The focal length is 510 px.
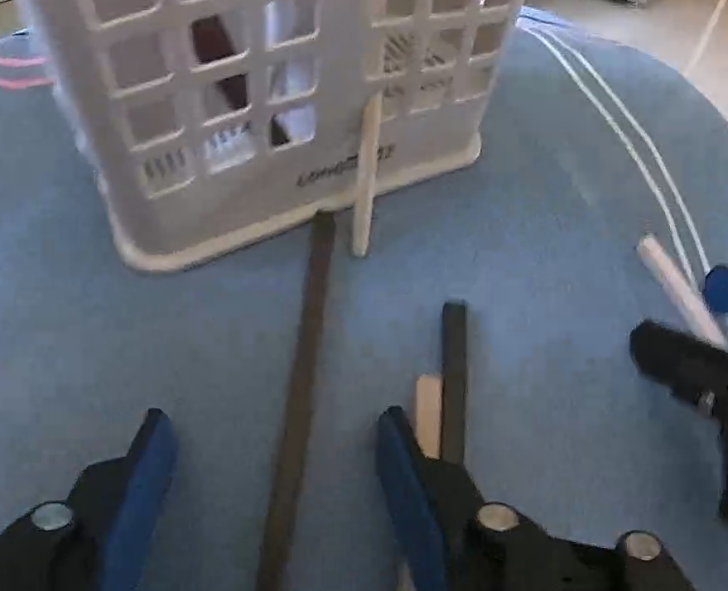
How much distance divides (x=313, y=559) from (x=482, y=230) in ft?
0.371

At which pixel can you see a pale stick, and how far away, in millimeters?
(364,176), 146 millimeters

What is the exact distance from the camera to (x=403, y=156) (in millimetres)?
164

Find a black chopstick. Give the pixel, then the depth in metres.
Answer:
[453,373], 0.137 metres

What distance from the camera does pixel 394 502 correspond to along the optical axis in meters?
0.100

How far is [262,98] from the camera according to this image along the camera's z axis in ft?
0.376

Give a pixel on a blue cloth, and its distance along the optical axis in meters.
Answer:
(5, 299), 0.124 meters

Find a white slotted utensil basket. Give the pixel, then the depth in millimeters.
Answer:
[261, 11], 93 millimeters

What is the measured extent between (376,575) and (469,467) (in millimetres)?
36

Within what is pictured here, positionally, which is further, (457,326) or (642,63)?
(642,63)

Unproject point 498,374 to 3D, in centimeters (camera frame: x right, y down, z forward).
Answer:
(3.8, 2.2, 14.0)

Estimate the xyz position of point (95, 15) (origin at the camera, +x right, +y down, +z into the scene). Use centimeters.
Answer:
(-4.8, -5.3, 7.5)

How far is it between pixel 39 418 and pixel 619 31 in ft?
5.697

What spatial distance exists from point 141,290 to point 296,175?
57mm

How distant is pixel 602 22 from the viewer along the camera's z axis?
1314 mm

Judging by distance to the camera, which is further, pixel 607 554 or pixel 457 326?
pixel 457 326

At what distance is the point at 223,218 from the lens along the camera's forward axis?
14.3cm

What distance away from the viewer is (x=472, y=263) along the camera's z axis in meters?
0.159

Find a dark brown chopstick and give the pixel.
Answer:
(295,464)

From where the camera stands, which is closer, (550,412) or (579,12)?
(550,412)

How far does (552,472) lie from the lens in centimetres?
12.6

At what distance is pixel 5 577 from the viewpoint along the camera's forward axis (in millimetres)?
51
